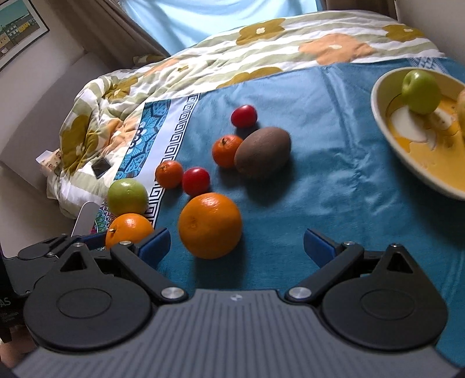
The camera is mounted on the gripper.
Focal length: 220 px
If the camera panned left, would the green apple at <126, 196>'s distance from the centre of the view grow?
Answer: no
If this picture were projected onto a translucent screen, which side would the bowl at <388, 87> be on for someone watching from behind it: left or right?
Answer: left
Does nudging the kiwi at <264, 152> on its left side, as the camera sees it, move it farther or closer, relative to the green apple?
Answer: farther
